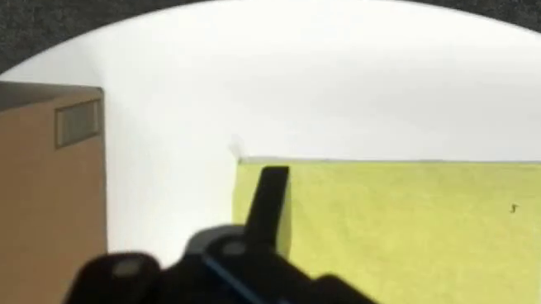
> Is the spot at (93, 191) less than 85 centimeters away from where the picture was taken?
yes
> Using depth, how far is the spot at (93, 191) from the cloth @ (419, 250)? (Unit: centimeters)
Approximately 34.5 centimeters.
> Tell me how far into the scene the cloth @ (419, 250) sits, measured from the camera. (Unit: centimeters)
60.9 centimeters.
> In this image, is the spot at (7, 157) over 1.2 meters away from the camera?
no
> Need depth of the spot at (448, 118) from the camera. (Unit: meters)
0.570 meters.
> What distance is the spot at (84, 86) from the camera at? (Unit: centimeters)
65.8 centimeters from the camera.
